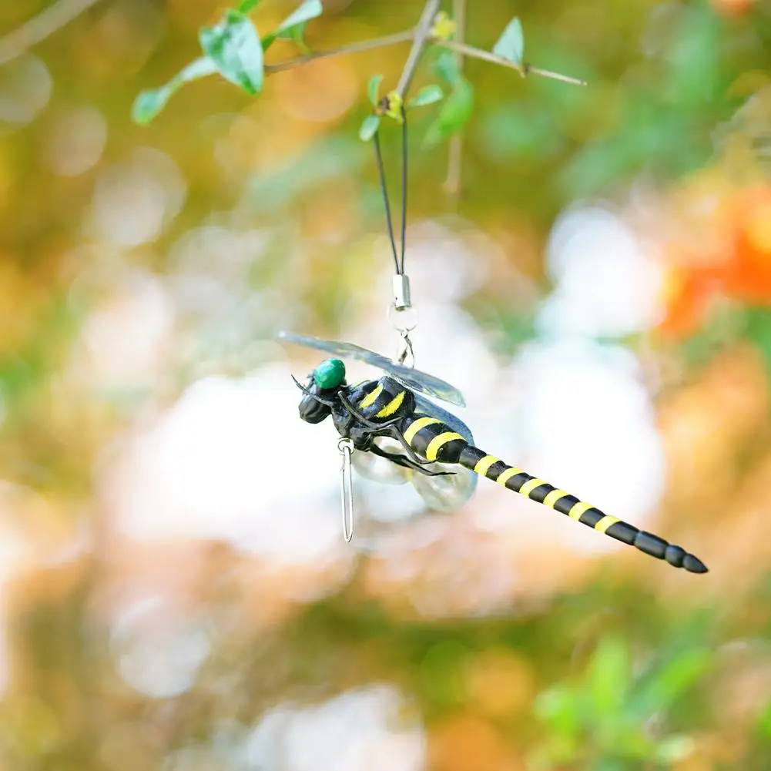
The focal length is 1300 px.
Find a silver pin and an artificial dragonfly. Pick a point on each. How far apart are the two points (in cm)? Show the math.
Silver pin: at (346, 488), depth ≈ 30.0 cm
Artificial dragonfly: at (441, 441), depth ≈ 28.2 cm
Gap across the image ≈ 2.4 cm
Depth gap = 30.0 - 28.2 = 1.8 cm
Total distance = sqrt(gap across the image^2 + depth gap^2) = sqrt(2.4^2 + 1.8^2) = 3.0 cm
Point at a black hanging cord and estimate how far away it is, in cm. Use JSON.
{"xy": [403, 193], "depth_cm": 31.1}
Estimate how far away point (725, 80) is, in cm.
46.0
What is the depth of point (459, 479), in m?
0.30
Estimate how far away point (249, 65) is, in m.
0.28
